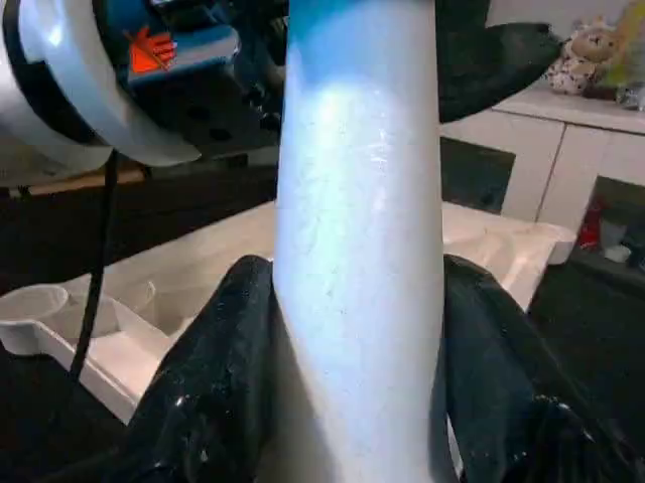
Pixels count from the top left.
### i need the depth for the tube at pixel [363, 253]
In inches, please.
3.3

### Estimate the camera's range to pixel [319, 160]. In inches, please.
3.6

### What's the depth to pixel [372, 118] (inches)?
3.6

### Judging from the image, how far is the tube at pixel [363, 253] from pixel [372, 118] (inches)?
1.3

